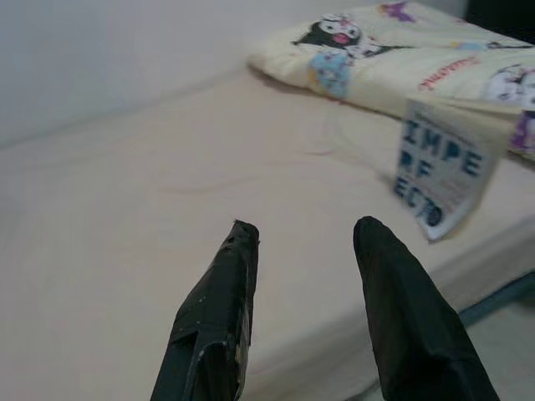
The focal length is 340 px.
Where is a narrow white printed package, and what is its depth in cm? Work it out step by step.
Position in the image: (454, 141)
Opposite edges: (432, 240), (464, 101)
Apparent span = sqrt((464 - 432)^2 + (240 - 101)^2) = 143 px
Physical span ≈ 21.4 cm
Depth = focal length * physical span / apparent span = 340 * 21.4 / 143 = 50.9 cm
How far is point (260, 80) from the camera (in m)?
1.042
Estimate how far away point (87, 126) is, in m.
0.999
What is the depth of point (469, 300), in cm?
62.2
